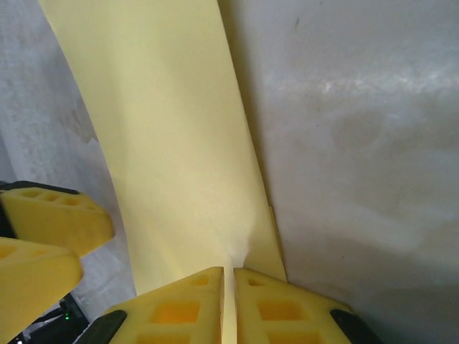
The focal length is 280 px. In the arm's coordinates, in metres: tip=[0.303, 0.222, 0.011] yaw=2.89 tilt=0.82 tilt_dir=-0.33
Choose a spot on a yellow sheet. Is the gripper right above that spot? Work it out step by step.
Yellow sheet: pixel (150, 64)
Going straight down, the gripper lands at: (235, 278)
Gap right in the image: about -0.038 m
Gap up in the image: about 0.067 m
Image right, in the arm's axes = (cos(yaw), sin(yaw)) = (cos(2.89), sin(2.89)) = (-0.969, 0.249)
Image up, in the arm's axes = (-sin(yaw), cos(yaw)) = (-0.249, -0.969)
Move = gap right * image right + gap up * image up = -0.038 * (-0.969, 0.249) + 0.067 * (-0.249, -0.969) = (0.020, -0.074) m
Goal = tip + move = (0.303, 0.222) + (0.020, -0.074) = (0.323, 0.148) m
Distance to move = sqrt(0.020^2 + (-0.074)^2) = 0.077 m
Lined up (within 0.02 m)? 0.077 >= 0.02, so no
